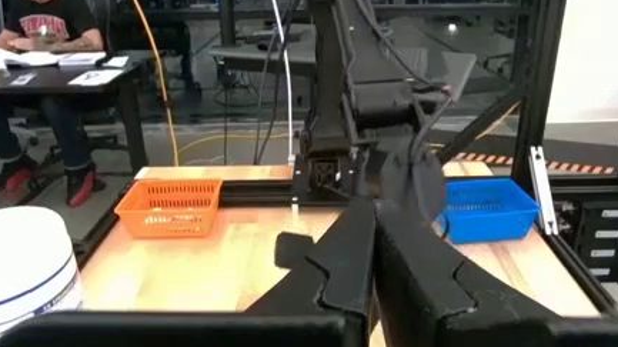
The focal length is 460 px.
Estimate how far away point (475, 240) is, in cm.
73.2
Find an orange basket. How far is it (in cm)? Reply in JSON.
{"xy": [166, 207], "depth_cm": 81.2}
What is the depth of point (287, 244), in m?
0.480
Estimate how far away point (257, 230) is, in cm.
75.7
